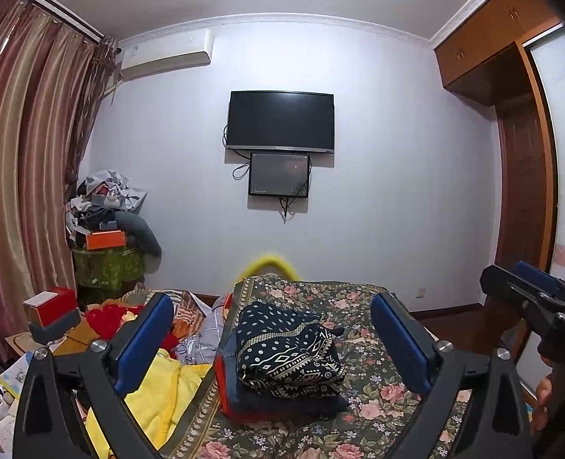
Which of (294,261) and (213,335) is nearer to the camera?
(213,335)

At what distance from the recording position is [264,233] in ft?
5.48

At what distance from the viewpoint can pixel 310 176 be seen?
1.61m

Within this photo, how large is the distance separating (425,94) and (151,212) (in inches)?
95.53

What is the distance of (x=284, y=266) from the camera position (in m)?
1.68

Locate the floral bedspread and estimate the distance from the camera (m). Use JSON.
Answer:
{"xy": [370, 418], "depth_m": 0.350}

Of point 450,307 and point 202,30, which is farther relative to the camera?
point 450,307

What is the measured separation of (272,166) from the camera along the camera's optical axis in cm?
153.7

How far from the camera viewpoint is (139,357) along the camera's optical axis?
77 mm

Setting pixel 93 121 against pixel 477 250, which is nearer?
pixel 93 121

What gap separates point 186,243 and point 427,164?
76.91 inches

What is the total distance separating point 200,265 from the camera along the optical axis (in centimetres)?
170.4

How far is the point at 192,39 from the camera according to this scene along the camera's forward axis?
133.3cm

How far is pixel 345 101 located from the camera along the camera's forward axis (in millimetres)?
1533

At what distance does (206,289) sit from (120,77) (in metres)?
2.06

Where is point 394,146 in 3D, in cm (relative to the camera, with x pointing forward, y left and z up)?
(157.6, -83.5, 61.4)

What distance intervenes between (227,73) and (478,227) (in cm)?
248.5

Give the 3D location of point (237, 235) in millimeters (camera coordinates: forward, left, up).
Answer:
(1674, 319, -40)
